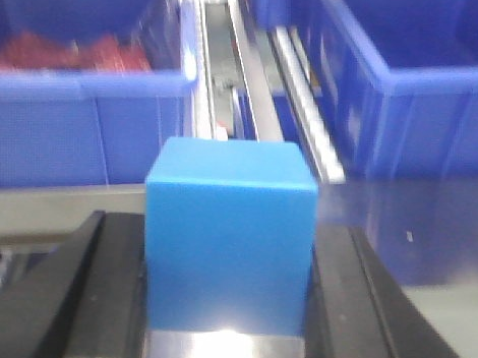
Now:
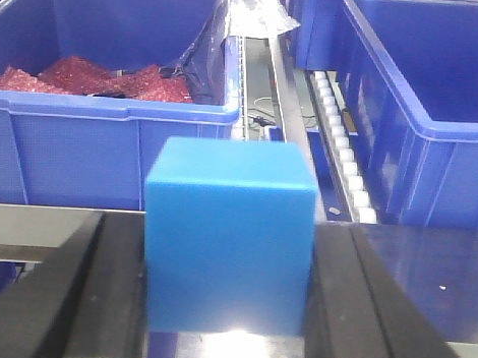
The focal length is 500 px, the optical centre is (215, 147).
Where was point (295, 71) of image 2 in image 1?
[256, 31]
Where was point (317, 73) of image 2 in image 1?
[279, 30]
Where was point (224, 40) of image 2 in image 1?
[179, 3]
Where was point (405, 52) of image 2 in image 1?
[364, 4]
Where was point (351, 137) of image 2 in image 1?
[315, 94]
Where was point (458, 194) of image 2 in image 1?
[421, 144]
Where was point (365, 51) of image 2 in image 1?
[324, 6]
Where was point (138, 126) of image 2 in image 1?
[96, 104]
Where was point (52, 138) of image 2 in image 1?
[7, 122]
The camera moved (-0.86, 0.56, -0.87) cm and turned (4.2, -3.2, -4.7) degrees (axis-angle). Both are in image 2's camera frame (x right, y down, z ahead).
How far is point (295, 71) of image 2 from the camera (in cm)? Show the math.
Match in image 1: (256, 31)
Lens distortion: small
With the camera's turn undone = (256, 31) rotated by (-4.2, 3.2, 4.7) degrees = (291, 73)
Disparity in x = 291 - 295 = -4 px, too small to triangulate
Estimated depth ≈ 103.5 cm
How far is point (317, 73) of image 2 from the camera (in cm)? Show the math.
Match in image 1: (279, 30)
Lens distortion: small
With the camera's turn undone = (279, 30) rotated by (-4.2, 3.2, 4.7) degrees = (314, 74)
Disparity in x = 314 - 317 = -3 px, too small to triangulate
Estimated depth ≈ 102.3 cm
